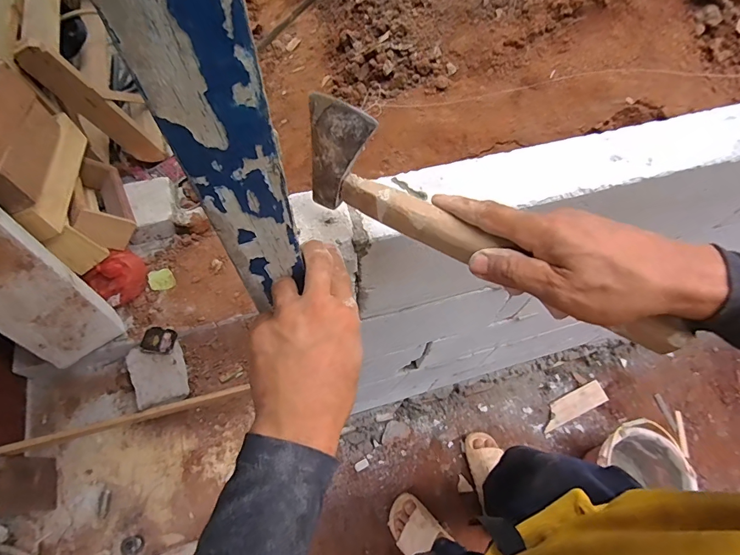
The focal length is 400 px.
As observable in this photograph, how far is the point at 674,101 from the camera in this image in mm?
1051

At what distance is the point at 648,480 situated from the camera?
1.287 m

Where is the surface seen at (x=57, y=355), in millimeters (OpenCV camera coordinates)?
(-911, 226, 1177)

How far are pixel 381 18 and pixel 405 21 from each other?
0.102 metres

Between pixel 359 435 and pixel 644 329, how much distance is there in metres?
1.148

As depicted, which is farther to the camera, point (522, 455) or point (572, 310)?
point (522, 455)

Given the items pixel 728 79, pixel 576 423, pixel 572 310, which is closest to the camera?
pixel 572 310

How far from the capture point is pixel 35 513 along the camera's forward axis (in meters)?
1.140

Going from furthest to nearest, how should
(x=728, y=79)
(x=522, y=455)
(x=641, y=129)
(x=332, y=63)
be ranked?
(x=332, y=63), (x=728, y=79), (x=522, y=455), (x=641, y=129)

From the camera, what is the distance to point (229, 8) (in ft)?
0.495

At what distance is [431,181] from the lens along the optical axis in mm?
426

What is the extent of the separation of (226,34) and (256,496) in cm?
24.6

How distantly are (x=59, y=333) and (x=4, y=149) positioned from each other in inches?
19.66

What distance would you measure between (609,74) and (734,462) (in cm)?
132.9

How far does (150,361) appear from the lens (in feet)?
4.094

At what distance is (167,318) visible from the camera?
4.359 feet

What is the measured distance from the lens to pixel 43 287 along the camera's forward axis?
1051mm

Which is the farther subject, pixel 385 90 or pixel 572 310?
pixel 385 90

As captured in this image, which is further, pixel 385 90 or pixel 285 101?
pixel 285 101

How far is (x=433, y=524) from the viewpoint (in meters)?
1.155

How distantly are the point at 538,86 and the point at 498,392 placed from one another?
3.239 feet

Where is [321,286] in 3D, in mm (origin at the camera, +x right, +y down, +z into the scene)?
(-37, 7, 310)

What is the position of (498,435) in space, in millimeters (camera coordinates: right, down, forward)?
(433, 532, 1357)
